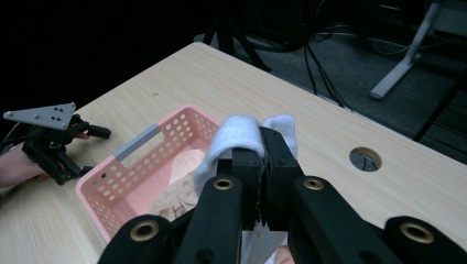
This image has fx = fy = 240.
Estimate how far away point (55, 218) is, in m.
0.390
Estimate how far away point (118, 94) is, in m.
0.582
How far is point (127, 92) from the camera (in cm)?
58.0
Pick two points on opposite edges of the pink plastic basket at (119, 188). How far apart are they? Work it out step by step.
True span ≈ 20.9 cm
Opposite edges: (89, 213), (214, 120)
Span in pixels = sqrt((214 - 89)^2 + (213 - 120)^2) = 156 px
